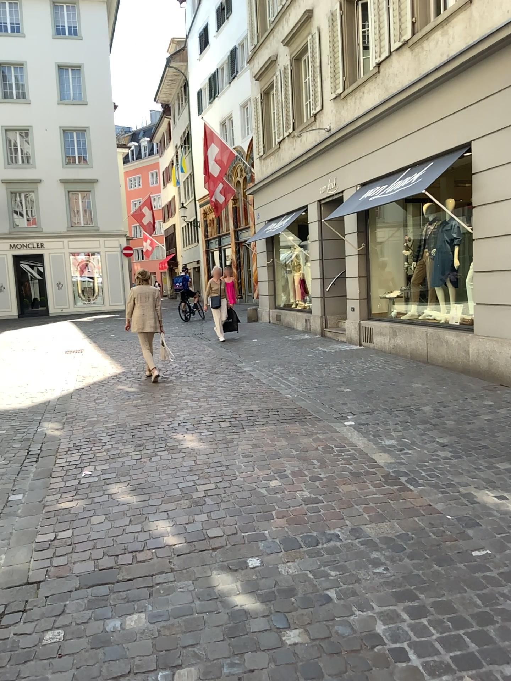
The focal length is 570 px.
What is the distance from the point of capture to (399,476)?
409 centimetres

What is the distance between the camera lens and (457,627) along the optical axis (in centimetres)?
236

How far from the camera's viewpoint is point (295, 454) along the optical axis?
4.59 meters

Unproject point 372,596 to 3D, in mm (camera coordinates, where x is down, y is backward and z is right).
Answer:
(1184, -2613, 534)

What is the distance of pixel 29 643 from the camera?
94.8 inches

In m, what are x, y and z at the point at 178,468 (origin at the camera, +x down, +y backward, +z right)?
(1.00, -4.39, -0.60)

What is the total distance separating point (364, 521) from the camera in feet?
11.1

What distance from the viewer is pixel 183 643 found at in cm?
235

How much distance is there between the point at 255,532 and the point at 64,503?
143 centimetres

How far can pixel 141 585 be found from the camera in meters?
2.82

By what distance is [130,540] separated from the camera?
3285mm

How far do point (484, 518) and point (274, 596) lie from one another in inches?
58.1

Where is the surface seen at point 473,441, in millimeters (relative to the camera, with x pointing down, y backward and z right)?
(873, -4809, 1838)

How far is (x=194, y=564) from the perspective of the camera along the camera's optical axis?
2979mm
